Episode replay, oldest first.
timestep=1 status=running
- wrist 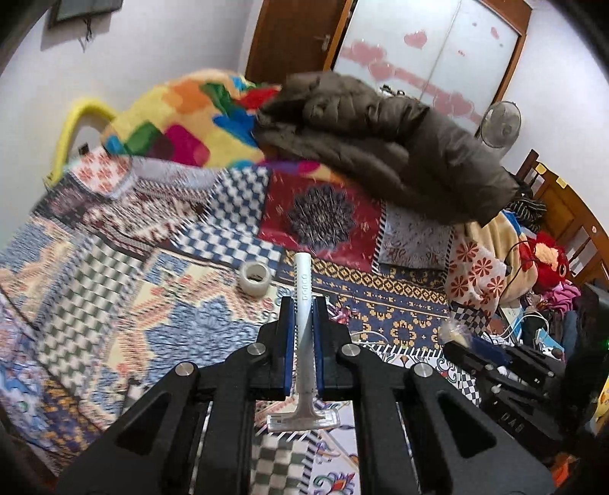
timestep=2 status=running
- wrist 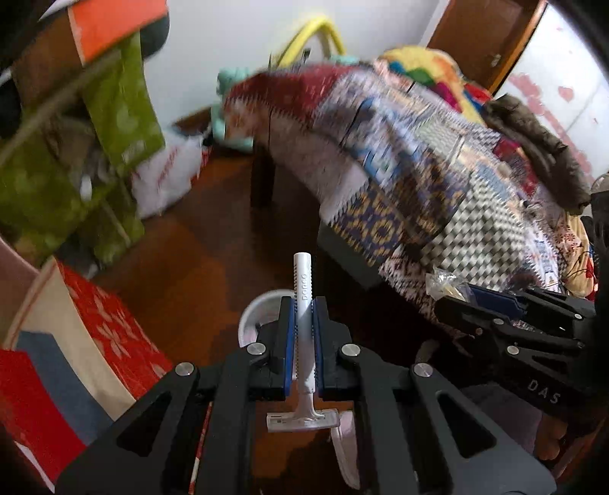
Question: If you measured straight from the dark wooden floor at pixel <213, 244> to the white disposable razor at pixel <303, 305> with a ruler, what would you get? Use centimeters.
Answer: 65.2 centimetres

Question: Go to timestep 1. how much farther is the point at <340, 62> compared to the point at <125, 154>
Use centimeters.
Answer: 101.9 centimetres

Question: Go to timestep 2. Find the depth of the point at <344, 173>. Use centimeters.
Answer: 35.0 centimetres

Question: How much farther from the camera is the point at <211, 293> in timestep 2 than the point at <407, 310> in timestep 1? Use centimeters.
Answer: 33.0 centimetres

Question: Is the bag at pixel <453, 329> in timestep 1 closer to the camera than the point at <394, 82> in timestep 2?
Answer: yep

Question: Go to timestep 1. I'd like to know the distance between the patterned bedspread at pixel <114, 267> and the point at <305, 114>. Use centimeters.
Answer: 45.2 centimetres

